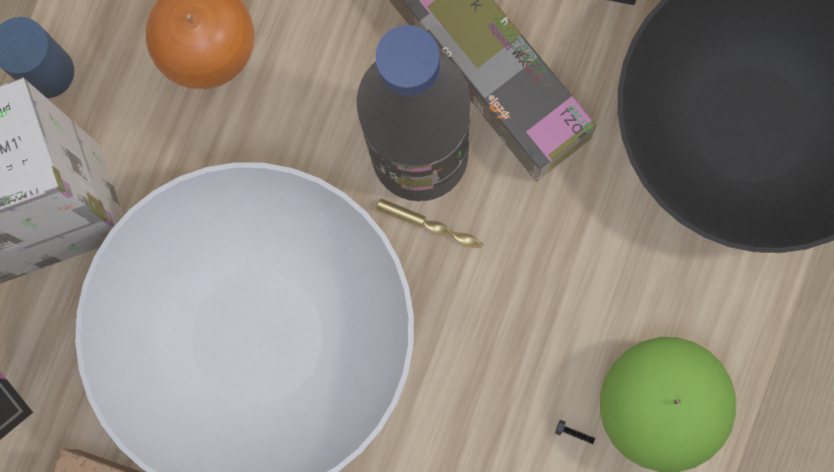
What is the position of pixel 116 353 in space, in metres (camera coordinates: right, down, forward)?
(-0.176, 0.069, 0.912)

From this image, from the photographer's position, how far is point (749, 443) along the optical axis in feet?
5.452

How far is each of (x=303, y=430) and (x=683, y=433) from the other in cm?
22.3

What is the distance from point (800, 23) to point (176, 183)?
38.5 cm

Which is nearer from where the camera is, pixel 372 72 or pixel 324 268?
pixel 372 72

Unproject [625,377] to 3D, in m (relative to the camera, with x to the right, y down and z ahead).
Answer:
(0.117, 0.079, 0.873)

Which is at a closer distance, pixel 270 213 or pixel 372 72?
pixel 372 72

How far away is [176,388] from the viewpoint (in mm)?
929

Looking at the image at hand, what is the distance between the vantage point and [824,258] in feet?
5.539

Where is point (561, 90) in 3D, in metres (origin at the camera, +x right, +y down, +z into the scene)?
(0.085, -0.086, 0.916)

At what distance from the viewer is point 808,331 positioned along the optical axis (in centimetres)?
167.7

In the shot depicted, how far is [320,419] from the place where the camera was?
3.017 ft

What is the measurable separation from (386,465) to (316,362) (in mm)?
75

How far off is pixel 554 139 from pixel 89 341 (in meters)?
0.294

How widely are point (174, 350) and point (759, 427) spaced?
901 mm

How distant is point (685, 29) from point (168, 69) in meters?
0.310

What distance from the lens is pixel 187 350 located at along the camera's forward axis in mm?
937

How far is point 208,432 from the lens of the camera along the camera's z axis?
3.021 feet

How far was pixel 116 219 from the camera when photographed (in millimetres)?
920

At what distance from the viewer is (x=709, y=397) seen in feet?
2.827

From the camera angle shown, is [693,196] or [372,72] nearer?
[372,72]
